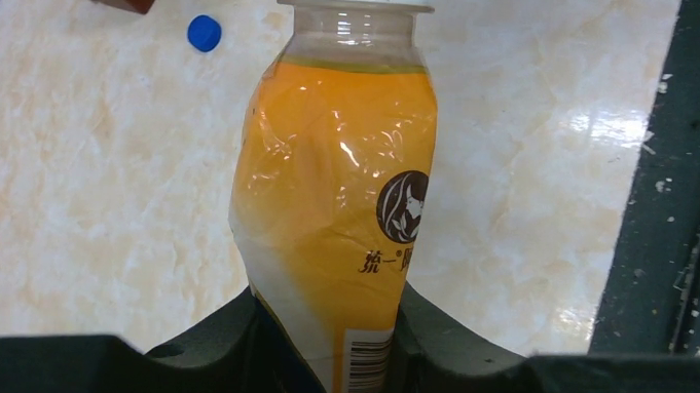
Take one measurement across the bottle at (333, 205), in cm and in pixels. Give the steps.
Real size ≈ 3.7 cm
Opposite edges: (234, 188), (420, 221)
Apparent size = √((420 - 234)² + (221 - 188)²) = 189 px
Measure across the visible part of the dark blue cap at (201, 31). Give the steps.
Real size ≈ 2.9 cm
Opposite edges: (190, 24), (218, 42)
Apparent size = √((218 - 190)² + (42 - 24)²) = 33 px
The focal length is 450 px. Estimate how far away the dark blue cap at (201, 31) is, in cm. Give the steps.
Depth = focal length × real size / apparent size = 450 × 2.9 / 33 = 39.5 cm
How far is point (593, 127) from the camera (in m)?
0.261
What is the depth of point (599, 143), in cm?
25.9
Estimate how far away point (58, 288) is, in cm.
43.7
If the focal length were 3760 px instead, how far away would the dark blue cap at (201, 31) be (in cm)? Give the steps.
Depth = focal length × real size / apparent size = 3760 × 2.9 / 33 = 330.4 cm
